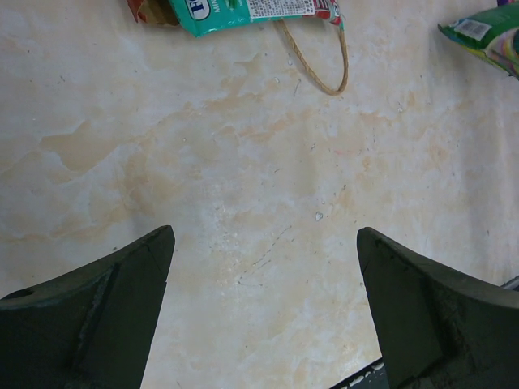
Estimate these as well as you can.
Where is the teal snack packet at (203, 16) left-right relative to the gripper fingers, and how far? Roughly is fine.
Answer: left: 44 millimeters
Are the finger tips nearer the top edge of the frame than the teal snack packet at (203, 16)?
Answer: no
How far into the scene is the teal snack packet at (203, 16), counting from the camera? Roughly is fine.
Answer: roughly 217 millimeters
